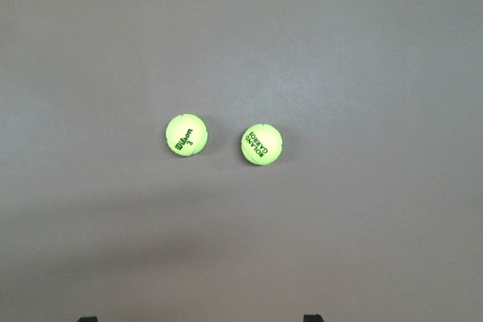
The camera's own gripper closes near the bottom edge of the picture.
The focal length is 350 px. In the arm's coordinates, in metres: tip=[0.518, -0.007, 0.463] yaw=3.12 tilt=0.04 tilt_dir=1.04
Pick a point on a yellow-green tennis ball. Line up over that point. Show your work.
Yellow-green tennis ball: pixel (261, 142)
Spot straight below the gripper: (221, 188)
Offset right in the image ≈ 0.065 m
Offset up in the image ≈ 0.082 m
Image right, in the arm's axes = (cos(yaw), sin(yaw)) = (cos(3.12), sin(3.12)) = (-1.000, 0.022)
Image up, in the arm's axes = (-sin(yaw), cos(yaw)) = (-0.022, -1.000)
Move = offset right × image right + offset up × image up = 0.065 × (-1.000, 0.022) + 0.082 × (-0.022, -1.000) = (-0.067, -0.081) m
New position = tip + move = (0.518, -0.007) + (-0.067, -0.081) = (0.451, -0.088) m
Distance to move = √((-0.067)² + (-0.081)²) = 0.105 m
Lined up to begin with (within 0.02 m)? 0.105 ≥ 0.02, so no
